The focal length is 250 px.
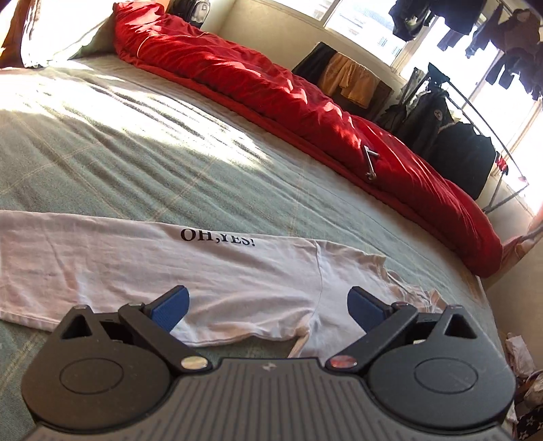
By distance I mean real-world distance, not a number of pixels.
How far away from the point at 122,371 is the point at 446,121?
1.857m

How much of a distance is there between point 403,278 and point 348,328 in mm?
232

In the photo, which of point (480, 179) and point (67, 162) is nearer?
point (67, 162)

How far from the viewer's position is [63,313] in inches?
5.59

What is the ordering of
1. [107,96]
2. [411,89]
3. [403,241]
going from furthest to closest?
[411,89] → [403,241] → [107,96]

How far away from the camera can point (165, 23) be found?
0.689 meters

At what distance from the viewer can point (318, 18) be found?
1627 millimetres

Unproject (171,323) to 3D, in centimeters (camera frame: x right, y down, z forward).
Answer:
(-4.8, 4.7, 11.3)

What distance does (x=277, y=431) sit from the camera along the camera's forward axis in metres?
0.038

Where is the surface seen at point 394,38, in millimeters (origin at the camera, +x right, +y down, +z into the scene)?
(1146, -1741, 1595)

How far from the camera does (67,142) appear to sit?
26.0cm

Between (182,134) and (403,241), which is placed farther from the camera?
(403,241)

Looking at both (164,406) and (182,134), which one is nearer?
(164,406)

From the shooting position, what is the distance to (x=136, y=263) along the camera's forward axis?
8.29 inches

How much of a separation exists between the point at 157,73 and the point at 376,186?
741 millimetres

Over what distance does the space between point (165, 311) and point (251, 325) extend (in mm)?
125

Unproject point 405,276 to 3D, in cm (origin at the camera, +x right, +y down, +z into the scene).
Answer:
(27.3, 9.5, 44.5)

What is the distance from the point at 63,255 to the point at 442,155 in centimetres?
226.6

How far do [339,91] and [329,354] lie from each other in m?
1.659

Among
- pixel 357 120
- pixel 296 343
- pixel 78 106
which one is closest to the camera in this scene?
pixel 296 343

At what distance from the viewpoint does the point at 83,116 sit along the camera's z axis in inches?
12.48

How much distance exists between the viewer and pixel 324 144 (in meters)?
0.654

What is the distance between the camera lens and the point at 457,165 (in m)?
1.487
